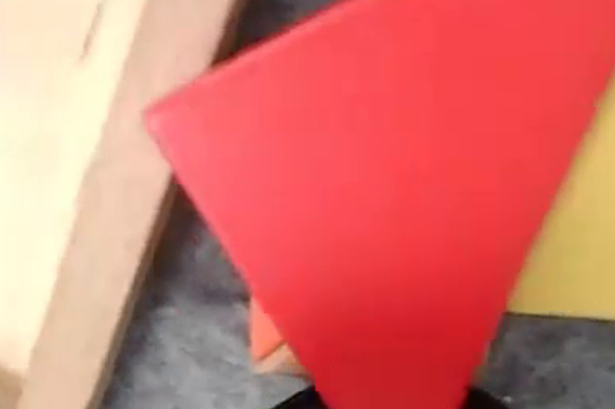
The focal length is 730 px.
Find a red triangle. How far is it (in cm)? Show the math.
Pixel: (373, 159)
Endpoints: (236, 60), (548, 205)
Size in pixels = sqrt((548 - 236)^2 + (205 - 60)^2) = 344 px
Physical size ≈ 4.2 cm
Distance = focal length * physical size / size in pixels = 730 * 4.2 / 344 = 8.9 cm
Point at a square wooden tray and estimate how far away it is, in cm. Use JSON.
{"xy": [34, 20], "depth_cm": 9.7}
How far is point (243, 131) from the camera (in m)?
0.086
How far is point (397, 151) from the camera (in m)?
0.089
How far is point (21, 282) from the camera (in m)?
0.113
